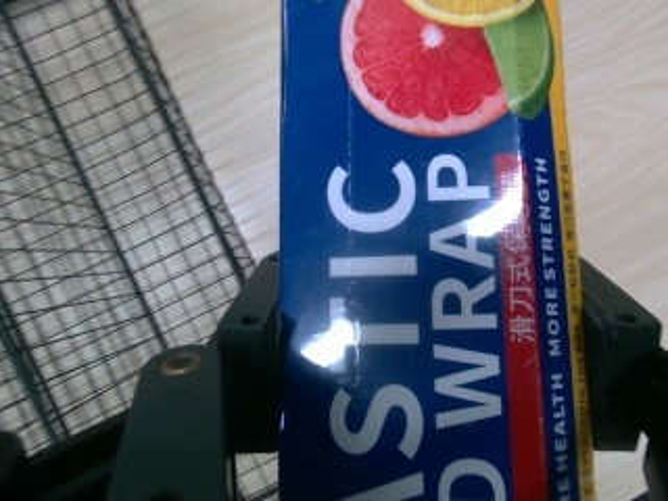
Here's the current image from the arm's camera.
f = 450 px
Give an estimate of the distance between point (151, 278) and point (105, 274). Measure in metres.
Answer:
0.028 m
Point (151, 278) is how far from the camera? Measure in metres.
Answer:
0.301 m
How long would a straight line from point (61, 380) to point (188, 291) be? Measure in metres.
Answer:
0.095 m
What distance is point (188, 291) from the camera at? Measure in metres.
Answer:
0.301 m
